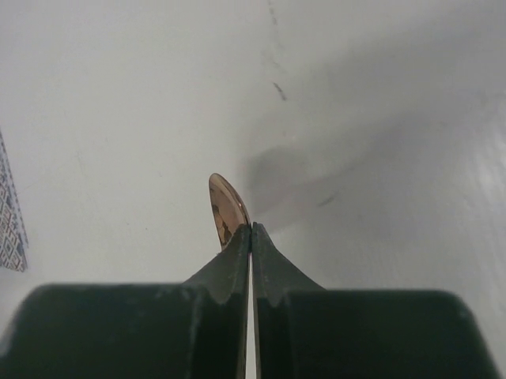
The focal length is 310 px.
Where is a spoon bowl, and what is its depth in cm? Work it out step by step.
Pixel: (226, 207)
Endpoints: (212, 212), (244, 205)
Span in pixels = sqrt((244 - 212)**2 + (212 - 205)**2) = 33 px
Real span ~ 1.6 cm
Depth = focal length * real span / span in pixels = 310 * 1.6 / 33 = 15.0 cm
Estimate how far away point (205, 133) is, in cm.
21.1
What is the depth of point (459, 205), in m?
0.14
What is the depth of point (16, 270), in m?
0.41
